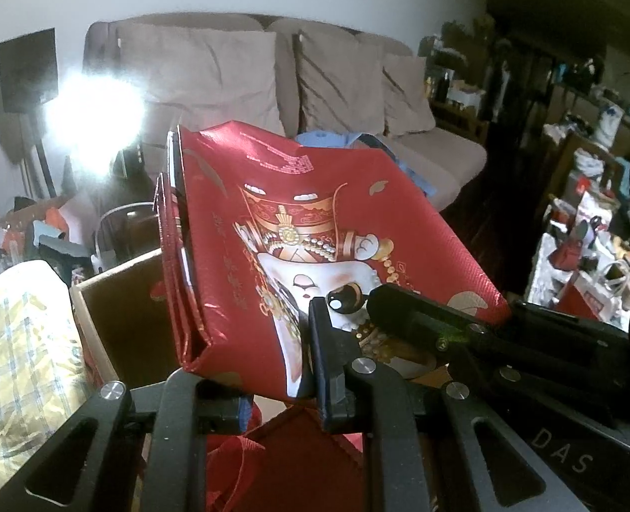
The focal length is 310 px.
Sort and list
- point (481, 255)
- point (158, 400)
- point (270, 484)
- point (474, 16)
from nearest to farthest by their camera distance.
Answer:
1. point (158, 400)
2. point (270, 484)
3. point (481, 255)
4. point (474, 16)

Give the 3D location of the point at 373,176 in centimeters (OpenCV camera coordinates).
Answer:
(3.6, -4.7, 17.8)

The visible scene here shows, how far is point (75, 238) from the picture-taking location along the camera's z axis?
1.883ft

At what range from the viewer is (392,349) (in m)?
0.121

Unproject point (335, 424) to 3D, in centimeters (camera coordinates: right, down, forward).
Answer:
(0.6, 4.4, 7.2)

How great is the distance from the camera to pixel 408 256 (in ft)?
0.460

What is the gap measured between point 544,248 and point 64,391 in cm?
127.3

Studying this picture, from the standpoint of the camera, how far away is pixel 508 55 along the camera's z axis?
261.1cm

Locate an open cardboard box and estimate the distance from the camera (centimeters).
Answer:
[121,311], 30.5 centimeters

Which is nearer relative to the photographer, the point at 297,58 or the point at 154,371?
the point at 154,371

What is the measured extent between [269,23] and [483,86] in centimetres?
215.3

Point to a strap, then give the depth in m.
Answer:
(246,464), 0.145 m

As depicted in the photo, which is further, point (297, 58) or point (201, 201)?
point (297, 58)

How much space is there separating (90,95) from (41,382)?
0.998 meters

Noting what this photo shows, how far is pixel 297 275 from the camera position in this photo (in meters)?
0.147

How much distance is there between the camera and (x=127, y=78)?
62.8cm

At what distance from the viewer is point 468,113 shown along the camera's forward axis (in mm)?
1734

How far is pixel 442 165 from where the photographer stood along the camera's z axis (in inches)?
51.59

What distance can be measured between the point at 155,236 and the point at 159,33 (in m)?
0.672
